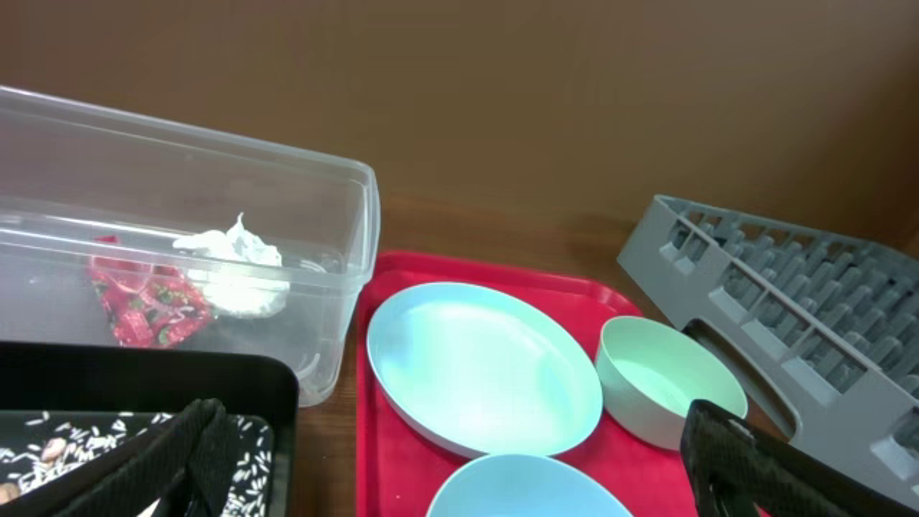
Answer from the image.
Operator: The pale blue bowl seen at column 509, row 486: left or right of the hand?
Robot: I'd say right.
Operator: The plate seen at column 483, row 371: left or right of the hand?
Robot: I'd say right.
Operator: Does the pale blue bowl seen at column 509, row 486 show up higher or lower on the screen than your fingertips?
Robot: The pale blue bowl seen at column 509, row 486 is lower in the shot.
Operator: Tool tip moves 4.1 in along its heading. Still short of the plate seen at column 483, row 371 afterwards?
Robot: Yes.
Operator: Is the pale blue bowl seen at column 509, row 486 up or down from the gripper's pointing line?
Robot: The gripper should go down.
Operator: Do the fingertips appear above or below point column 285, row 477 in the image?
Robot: The fingertips appear above point column 285, row 477 in the image.
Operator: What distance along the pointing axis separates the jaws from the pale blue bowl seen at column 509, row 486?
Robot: 10.2 cm.
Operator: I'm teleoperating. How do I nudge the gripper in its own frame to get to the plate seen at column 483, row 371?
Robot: You'd move 1.8 cm to the right, 16.9 cm down and 22.1 cm forward.
